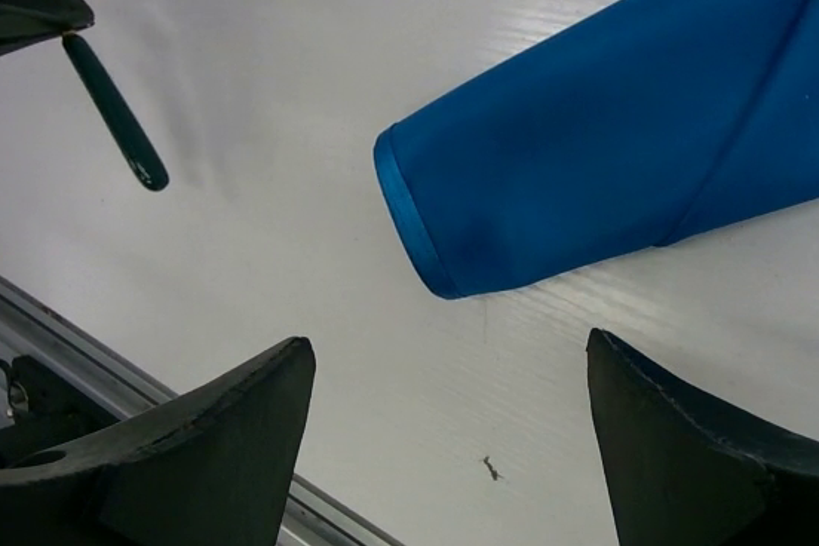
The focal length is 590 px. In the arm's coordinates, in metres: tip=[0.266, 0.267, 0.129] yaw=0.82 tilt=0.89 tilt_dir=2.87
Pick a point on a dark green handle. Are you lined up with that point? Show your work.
Dark green handle: at (117, 112)
Going straight down, the gripper lands at: (583, 291)
Offset right in the image ~ -0.214 m
Offset up in the image ~ 0.083 m
Image right, in the arm's axes = (cos(yaw), sin(yaw)) = (cos(0.82), sin(0.82)) = (0.682, 0.731)
Image up, in the arm's axes = (-sin(yaw), cos(yaw)) = (-0.731, 0.682)
Move = offset right * image right + offset up * image up = -0.214 * (0.682, 0.731) + 0.083 * (-0.731, 0.682) = (-0.207, -0.100) m
New position = tip + move = (0.266, 0.267) + (-0.207, -0.100) = (0.059, 0.167) m
Length of the move = sqrt((-0.207)**2 + (-0.100)**2) = 0.230 m
Lined up (within 0.02 m)? 0.230 >= 0.02, so no
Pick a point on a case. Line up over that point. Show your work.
Case: at (659, 134)
Going straight down, the gripper lands at: (583, 291)
Offset right in the image ~ 0.034 m
Offset up in the image ~ 0.058 m
Image right, in the arm's axes = (cos(yaw), sin(yaw)) = (cos(0.82), sin(0.82)) = (0.682, 0.731)
Image up, in the arm's axes = (-sin(yaw), cos(yaw)) = (-0.731, 0.682)
Move = offset right * image right + offset up * image up = 0.034 * (0.682, 0.731) + 0.058 * (-0.731, 0.682) = (-0.019, 0.064) m
New position = tip + move = (0.266, 0.267) + (-0.019, 0.064) = (0.247, 0.331) m
Length of the move = sqrt((-0.019)**2 + 0.064**2) = 0.067 m
Lined up to begin with (within 0.02 m)? 0.067 >= 0.02, so no
